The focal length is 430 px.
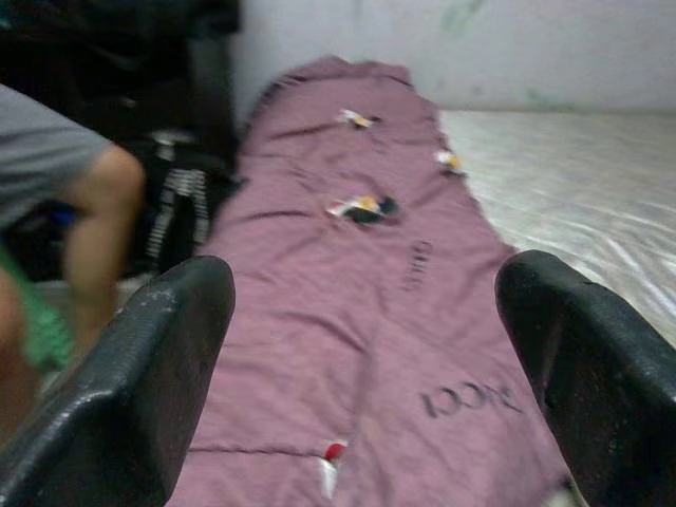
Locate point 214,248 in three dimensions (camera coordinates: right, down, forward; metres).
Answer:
(-0.205, -0.005, 0.695)

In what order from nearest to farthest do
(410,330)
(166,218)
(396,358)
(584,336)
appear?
(584,336)
(396,358)
(410,330)
(166,218)

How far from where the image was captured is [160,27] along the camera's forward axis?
2.980 feet

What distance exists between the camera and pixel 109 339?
6.3cm

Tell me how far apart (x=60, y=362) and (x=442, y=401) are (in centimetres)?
90.2

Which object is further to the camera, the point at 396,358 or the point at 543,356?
the point at 396,358

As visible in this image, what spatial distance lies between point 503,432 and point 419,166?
0.646 meters

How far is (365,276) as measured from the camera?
0.593 meters

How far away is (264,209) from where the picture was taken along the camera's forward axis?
2.501 ft

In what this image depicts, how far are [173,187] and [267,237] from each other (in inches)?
20.73

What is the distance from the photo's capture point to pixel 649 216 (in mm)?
811

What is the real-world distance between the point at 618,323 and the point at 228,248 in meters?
0.645

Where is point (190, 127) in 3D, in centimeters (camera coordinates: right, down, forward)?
(-38.2, -31.5, 108.5)

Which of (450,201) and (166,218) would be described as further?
(166,218)

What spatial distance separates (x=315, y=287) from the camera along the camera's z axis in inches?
22.48

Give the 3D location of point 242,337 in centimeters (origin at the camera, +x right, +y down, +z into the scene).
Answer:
(-11.3, 9.7, 49.0)

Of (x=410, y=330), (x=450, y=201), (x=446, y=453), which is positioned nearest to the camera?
(x=446, y=453)

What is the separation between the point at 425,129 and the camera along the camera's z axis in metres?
1.117

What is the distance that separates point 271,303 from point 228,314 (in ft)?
1.443

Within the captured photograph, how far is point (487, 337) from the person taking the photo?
19.66 inches

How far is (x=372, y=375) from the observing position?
396mm

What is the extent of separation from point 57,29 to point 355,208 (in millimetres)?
767

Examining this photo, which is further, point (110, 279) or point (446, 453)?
point (110, 279)
